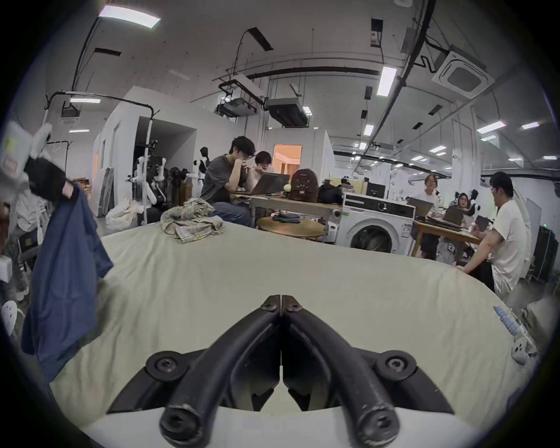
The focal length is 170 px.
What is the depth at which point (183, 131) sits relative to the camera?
4.002 meters

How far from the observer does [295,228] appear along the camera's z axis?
5.512ft

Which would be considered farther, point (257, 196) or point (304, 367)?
point (257, 196)

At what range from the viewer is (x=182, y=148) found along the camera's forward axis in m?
4.247

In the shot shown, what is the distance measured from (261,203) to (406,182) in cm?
744.3

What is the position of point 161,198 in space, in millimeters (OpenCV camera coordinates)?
(-2012, -434, 2329)

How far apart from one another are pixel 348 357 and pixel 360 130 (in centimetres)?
810.0

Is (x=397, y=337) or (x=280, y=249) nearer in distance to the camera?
(x=397, y=337)

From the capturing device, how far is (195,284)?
1.301 feet

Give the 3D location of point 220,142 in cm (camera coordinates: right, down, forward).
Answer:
(-200.4, -278.4, 497.9)

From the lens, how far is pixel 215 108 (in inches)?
185.84

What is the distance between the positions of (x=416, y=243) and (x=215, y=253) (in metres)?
1.416

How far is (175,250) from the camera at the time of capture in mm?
562

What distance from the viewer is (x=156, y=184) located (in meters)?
2.374

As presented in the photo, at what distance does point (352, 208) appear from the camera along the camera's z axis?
114.9 cm

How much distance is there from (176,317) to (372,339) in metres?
0.423

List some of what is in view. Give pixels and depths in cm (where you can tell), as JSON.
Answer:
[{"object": "shirt", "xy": [64, 279]}, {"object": "desk", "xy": [273, 267], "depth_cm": 56.4}]

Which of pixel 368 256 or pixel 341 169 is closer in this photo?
pixel 368 256
